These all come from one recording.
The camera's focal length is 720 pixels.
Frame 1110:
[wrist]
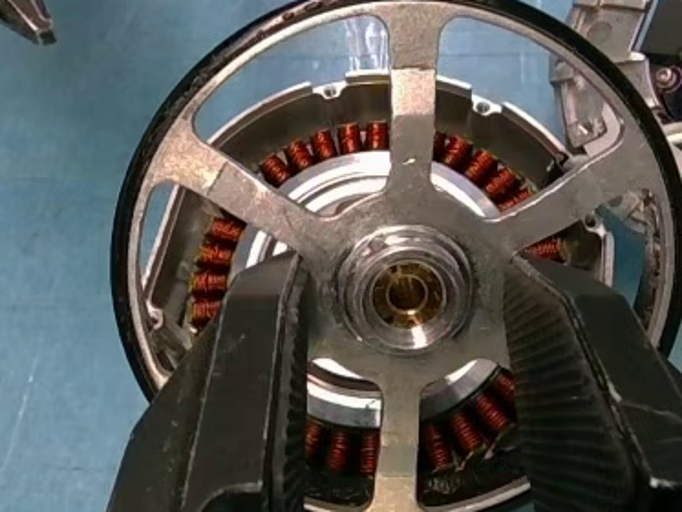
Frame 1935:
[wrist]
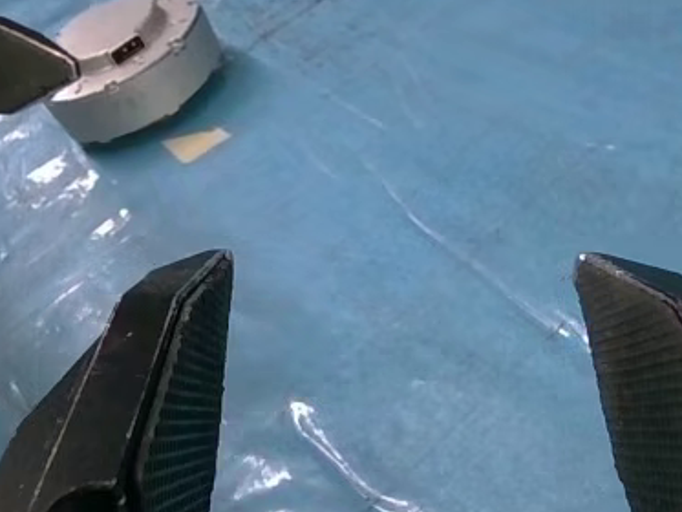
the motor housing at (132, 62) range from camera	32.5 cm
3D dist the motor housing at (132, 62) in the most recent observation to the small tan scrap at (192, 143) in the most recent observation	4.6 cm
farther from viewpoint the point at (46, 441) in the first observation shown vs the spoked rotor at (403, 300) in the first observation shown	the point at (46, 441) in the first observation shown
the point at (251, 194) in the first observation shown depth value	9.8 cm
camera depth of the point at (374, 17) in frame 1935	36.1 cm
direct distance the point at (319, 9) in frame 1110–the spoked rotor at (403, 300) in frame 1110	4.1 cm
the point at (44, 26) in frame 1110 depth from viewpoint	12.4 cm
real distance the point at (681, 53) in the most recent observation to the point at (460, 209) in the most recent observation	10.6 cm
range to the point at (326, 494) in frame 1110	11.4 cm
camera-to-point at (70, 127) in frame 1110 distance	22.0 cm
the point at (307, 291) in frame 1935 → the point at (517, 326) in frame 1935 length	7.3 cm
